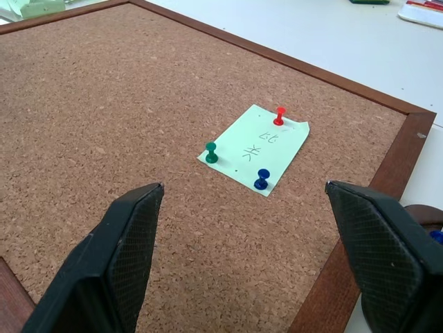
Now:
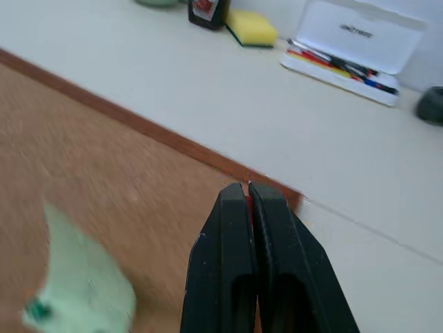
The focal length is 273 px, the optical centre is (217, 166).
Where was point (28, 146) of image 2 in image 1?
[180, 61]
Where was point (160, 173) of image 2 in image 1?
[288, 85]
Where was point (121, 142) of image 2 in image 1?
[251, 63]
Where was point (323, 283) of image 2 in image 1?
on the gripper
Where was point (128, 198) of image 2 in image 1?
[264, 99]
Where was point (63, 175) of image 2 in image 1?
[209, 80]
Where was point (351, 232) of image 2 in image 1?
out of view
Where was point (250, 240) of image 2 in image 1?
on the gripper
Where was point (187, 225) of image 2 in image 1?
[318, 121]
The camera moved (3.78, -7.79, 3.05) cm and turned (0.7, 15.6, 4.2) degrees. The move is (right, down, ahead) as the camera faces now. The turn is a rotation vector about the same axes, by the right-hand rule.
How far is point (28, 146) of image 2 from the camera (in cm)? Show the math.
Same point in image 1: (180, 61)
Lens distortion: small
With the camera's turn undone = (180, 61) rotated by (-0.7, -15.6, -4.2) degrees = (91, 62)
Shift in y = 62 - 146 = -84 px
Pixels from centre = 62 - 166 = -104 px
Depth = (focal length * move down - pixels from centre * move ahead) / shift = (273 * (-7.79) - (-104) * 3.05) / (-84) = (-2126.67 - (-317.2)) / (-84) = -1809.47 / (-84) = 21.5 cm
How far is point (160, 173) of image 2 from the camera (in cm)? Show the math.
Same point in image 1: (288, 85)
Lens distortion: small
With the camera's turn undone = (288, 85) rotated by (-0.7, -15.6, -4.2) degrees = (206, 89)
Shift in y = 89 - 173 = -84 px
Pixels from centre = 89 - 166 = -77 px
Depth = (focal length * move down - pixels from centre * move ahead) / shift = (273 * (-7.79) - (-77) * 3.05) / (-84) = (-2126.67 - (-234.85)) / (-84) = -1891.82 / (-84) = 22.5 cm
